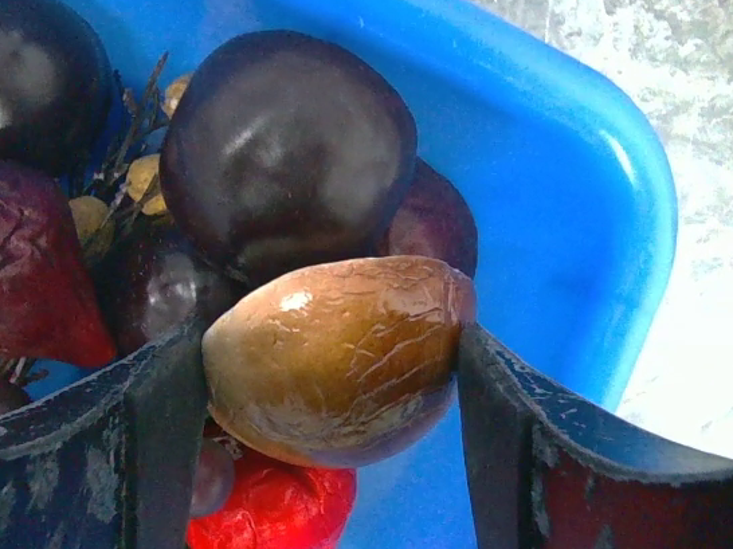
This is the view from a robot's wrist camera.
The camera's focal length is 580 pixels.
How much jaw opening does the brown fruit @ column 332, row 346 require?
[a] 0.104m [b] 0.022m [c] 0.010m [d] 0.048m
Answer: d
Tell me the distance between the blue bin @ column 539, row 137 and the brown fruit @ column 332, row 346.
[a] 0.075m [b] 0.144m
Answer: a
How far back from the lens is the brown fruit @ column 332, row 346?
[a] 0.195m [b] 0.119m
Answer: b
